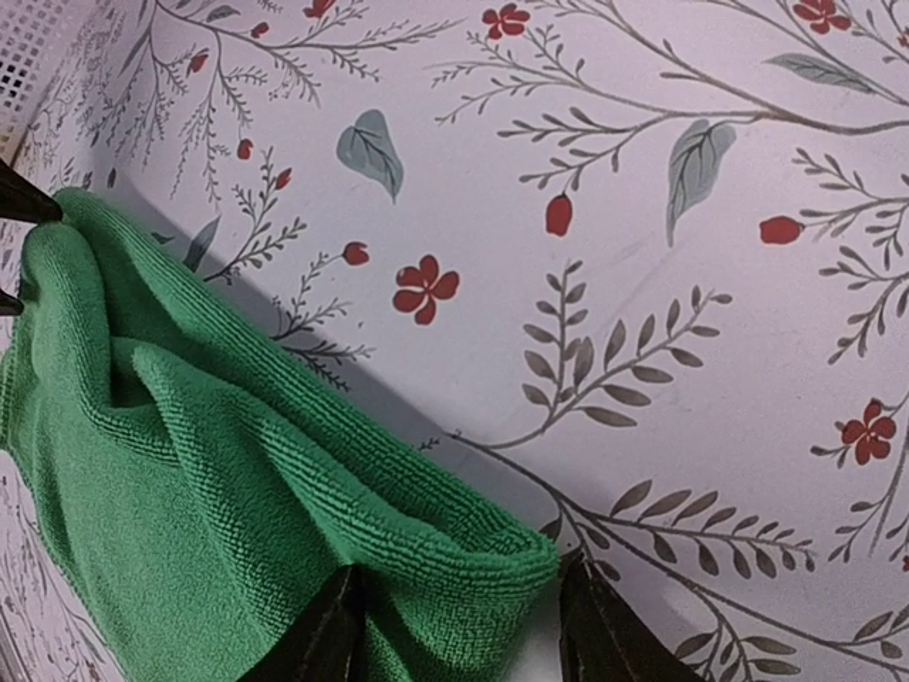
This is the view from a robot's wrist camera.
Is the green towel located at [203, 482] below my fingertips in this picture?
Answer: no
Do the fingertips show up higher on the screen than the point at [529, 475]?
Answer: no
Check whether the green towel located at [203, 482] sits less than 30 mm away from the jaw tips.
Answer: no
